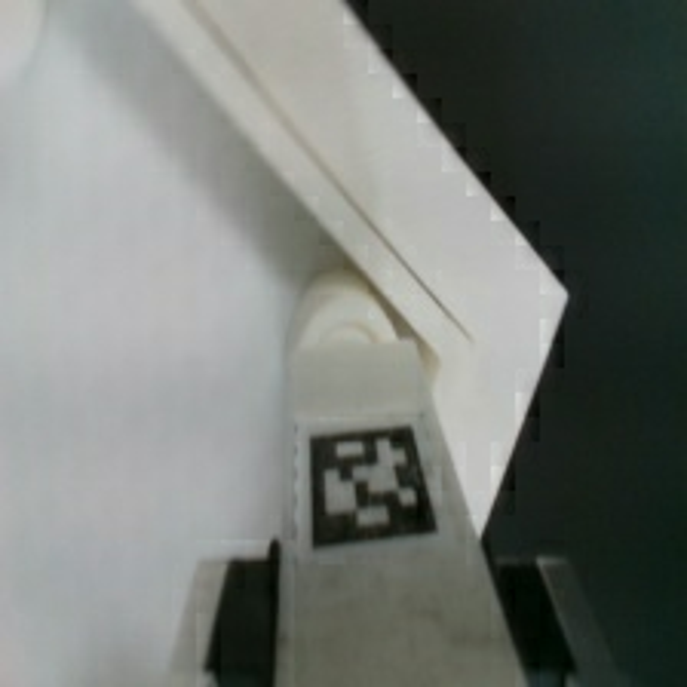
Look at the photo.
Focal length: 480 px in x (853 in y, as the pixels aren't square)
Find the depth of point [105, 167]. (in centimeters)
13.9
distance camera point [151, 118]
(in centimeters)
13.9
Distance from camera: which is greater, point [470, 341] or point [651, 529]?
point [651, 529]
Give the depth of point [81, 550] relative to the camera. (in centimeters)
15.1
